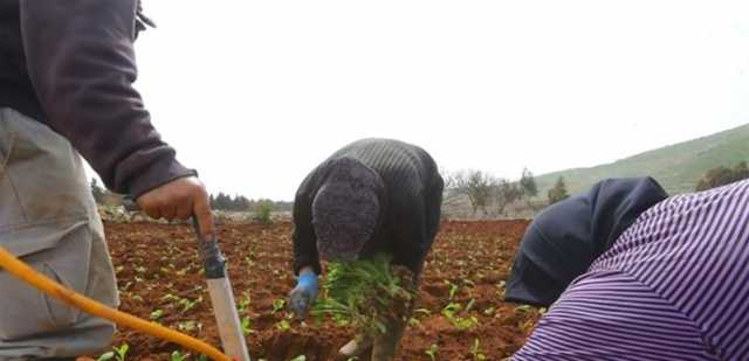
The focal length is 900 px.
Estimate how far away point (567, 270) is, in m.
1.739
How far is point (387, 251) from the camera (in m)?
2.760
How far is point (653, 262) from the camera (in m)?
1.540
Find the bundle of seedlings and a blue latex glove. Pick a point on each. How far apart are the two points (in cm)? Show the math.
Bundle of seedlings: at (366, 294), depth ≈ 270.1 cm
Blue latex glove: at (303, 293), depth ≈ 265.0 cm
Offset in the image plane ≈ 18.7 cm
Depth offset = 270.1 − 265.0 = 5.1 cm
Straight-line distance = √(offset in the image plane² + depth offset²) = √(18.7² + 5.1²) = 19.4 cm
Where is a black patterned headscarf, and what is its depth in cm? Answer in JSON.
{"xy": [576, 236], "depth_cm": 171.1}
